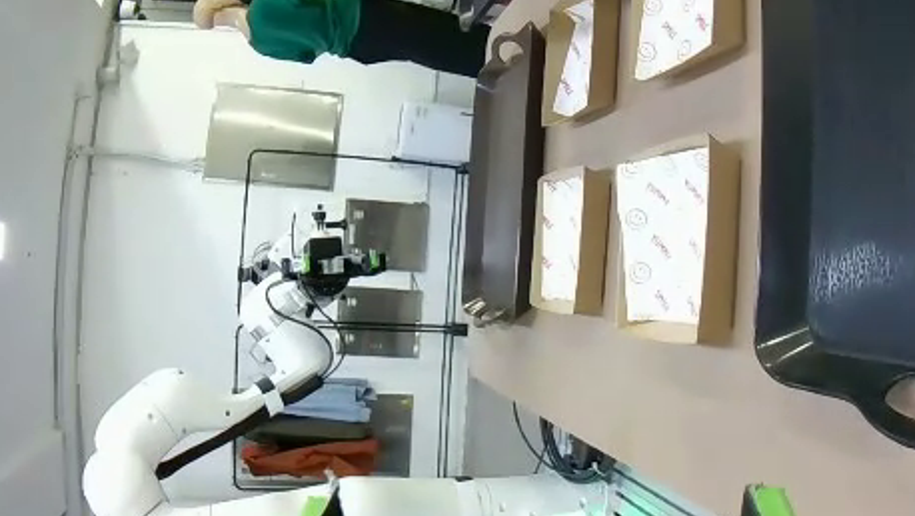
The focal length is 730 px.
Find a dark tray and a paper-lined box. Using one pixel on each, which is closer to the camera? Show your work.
Dark tray: at (514, 187), depth ≈ 94.8 cm
Paper-lined box: at (572, 217), depth ≈ 72.2 cm
Compare the depths: 72.2 < 94.8
Answer: paper-lined box
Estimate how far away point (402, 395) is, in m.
4.327
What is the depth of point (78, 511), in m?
3.472
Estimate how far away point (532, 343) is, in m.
0.872
